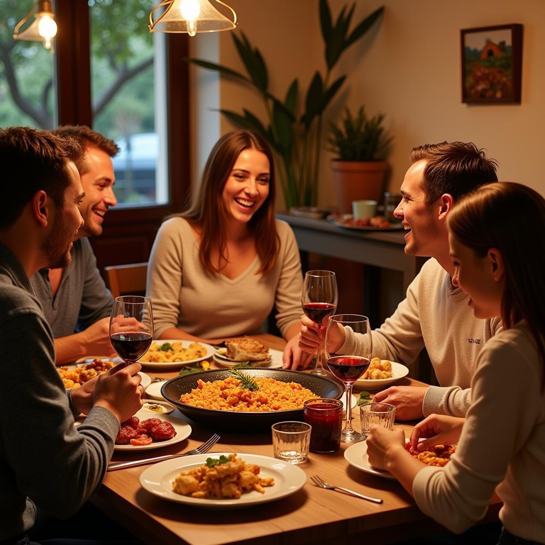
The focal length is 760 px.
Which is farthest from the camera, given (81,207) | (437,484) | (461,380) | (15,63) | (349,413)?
(15,63)

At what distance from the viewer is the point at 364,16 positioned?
14.1 ft

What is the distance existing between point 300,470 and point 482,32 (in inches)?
108

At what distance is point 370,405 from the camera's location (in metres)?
1.66

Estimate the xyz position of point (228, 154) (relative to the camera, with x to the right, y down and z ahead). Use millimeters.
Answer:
(-168, -450, 2908)

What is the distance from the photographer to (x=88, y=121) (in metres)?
4.36

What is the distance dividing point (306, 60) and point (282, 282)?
2.23m

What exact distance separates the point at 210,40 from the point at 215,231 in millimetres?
1990

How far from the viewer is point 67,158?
4.89ft

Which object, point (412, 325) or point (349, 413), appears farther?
point (412, 325)

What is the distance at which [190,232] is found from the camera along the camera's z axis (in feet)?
9.50

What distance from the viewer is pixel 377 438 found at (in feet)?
4.80

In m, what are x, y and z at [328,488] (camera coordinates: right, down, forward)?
(0.11, 0.41, 1.44)

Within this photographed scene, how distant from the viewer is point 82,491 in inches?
53.3

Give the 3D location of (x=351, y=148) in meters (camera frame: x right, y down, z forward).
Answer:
(0.42, -0.67, 4.11)

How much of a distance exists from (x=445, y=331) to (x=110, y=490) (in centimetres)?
106

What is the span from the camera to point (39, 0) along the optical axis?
2.69m

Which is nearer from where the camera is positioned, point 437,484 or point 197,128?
point 437,484

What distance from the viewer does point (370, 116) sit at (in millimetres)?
4340

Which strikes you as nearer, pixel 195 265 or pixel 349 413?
pixel 349 413

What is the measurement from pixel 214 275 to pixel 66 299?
21.8 inches

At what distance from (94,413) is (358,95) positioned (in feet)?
10.8

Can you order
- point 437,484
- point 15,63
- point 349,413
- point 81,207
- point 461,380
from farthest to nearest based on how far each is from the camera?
point 15,63 → point 81,207 → point 461,380 → point 349,413 → point 437,484
